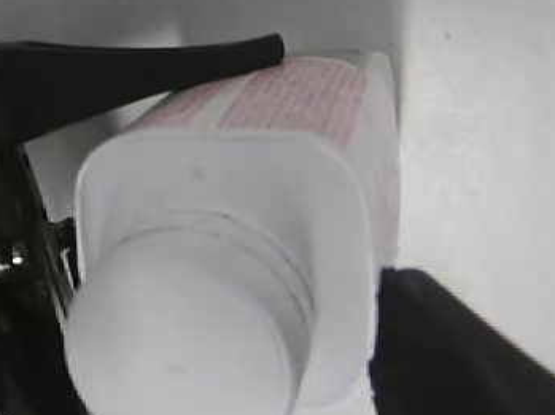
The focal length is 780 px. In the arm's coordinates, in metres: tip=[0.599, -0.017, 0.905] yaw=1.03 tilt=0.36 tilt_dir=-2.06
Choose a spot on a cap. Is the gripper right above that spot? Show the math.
Cap: pixel (186, 363)
Spot straight below the gripper: (190, 330)
Gap right in the image ≈ 0.002 m
Gap up in the image ≈ -0.001 m
Image right, in the arm's axes = (cos(yaw), sin(yaw)) = (cos(1.03), sin(1.03)) = (0.515, 0.857)
Image up, in the arm's axes = (-sin(yaw), cos(yaw)) = (-0.857, 0.515)
Move = gap right * image right + gap up * image up = 0.002 * (0.515, 0.857) + (-0.001) * (-0.857, 0.515) = (0.002, 0.001) m
Target = tip + move = (0.599, -0.017) + (0.002, 0.001) = (0.601, -0.016) m
Length of the move = sqrt(0.002^2 + 0.001^2) = 0.002 m
Lined up (within 0.02 m)? 0.002 < 0.02, so yes
